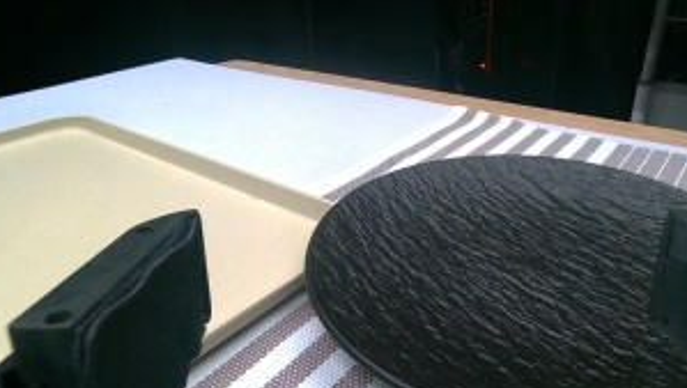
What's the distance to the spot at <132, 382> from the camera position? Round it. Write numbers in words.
seven centimetres

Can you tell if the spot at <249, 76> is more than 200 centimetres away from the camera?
no

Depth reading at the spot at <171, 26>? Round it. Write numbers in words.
one hundred seven centimetres

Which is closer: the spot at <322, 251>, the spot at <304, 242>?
the spot at <322, 251>

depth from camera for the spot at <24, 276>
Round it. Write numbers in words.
twenty-seven centimetres

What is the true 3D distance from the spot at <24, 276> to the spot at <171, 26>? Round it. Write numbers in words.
ninety centimetres

